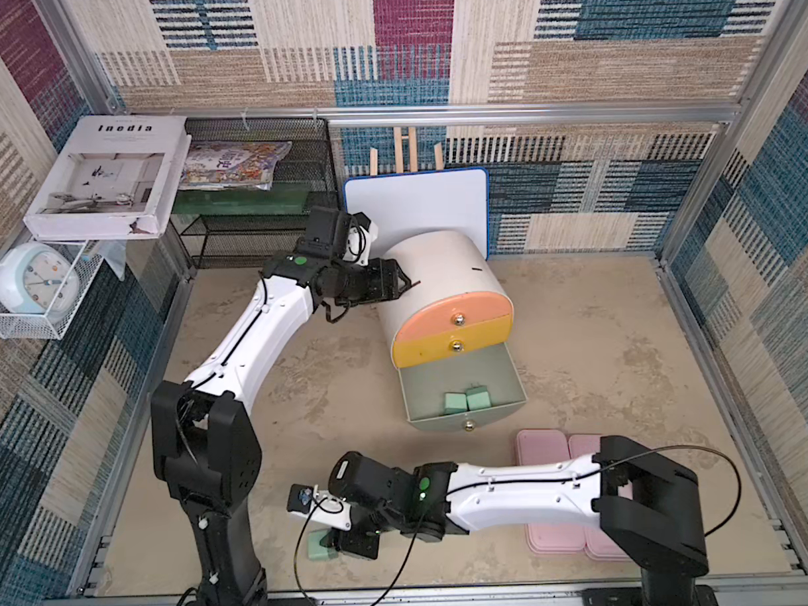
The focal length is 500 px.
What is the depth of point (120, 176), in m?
0.77
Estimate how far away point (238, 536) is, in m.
0.59
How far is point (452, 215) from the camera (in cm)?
107.5
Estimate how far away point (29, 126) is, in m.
0.77
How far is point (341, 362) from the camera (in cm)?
105.1
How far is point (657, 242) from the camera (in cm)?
125.3
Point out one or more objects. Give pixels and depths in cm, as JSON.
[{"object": "black wire shelf", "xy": [251, 190], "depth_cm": 83.0}, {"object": "blue framed whiteboard", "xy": [456, 201], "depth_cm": 106.9}, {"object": "colourful snack bag", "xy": [238, 164], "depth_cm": 85.4}, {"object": "white alarm clock", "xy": [31, 277], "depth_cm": 65.8}, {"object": "white wire basket", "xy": [40, 286], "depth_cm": 66.6}, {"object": "white magazine book", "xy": [114, 177], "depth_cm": 76.4}]
